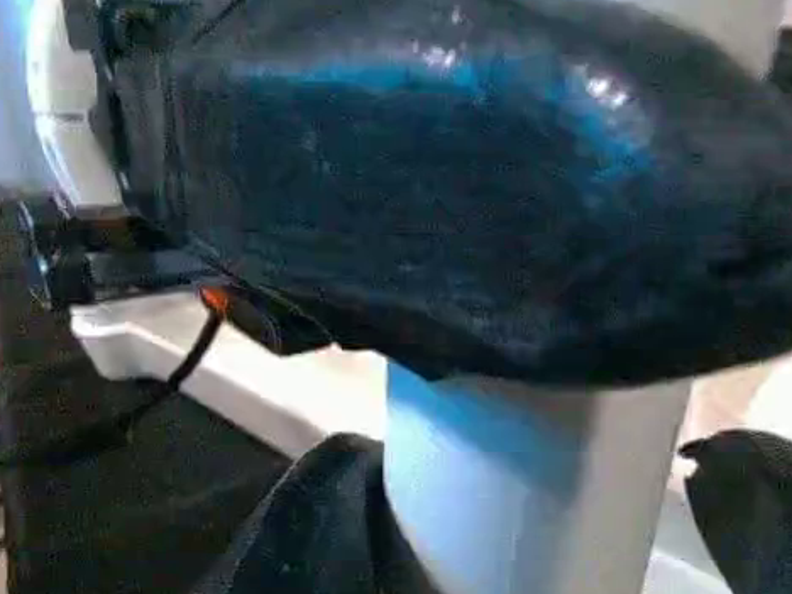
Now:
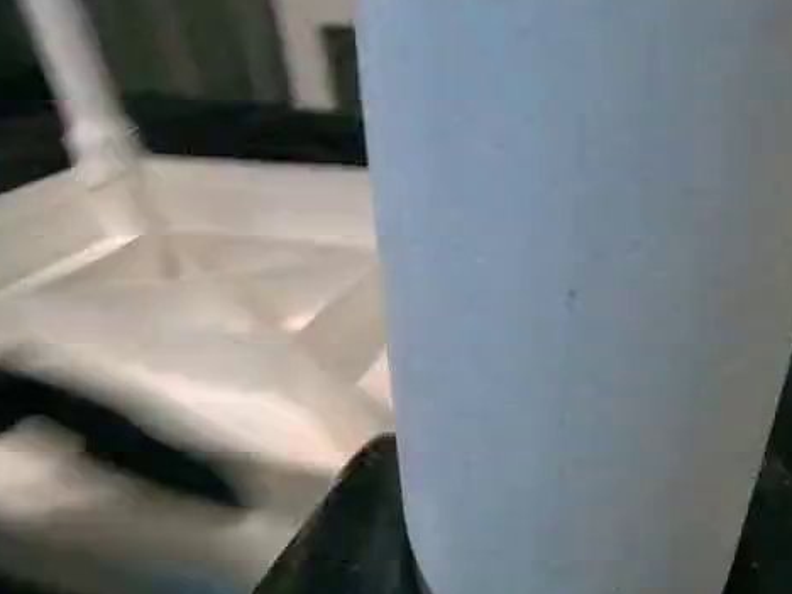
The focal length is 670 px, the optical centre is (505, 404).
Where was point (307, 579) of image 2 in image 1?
on the gripper
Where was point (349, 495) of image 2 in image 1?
on the gripper
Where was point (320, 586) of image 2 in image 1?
on the gripper
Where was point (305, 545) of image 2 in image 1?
on the gripper
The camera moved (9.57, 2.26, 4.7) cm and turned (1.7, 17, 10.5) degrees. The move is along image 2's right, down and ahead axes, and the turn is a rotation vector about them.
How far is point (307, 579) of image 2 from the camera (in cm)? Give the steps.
Match in image 1: it moves with the camera, so can't triangulate
Depth by eye ≈ 6.2 cm
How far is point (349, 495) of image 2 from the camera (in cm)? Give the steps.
Match in image 1: it moves with the camera, so can't triangulate
Depth by eye ≈ 7.3 cm
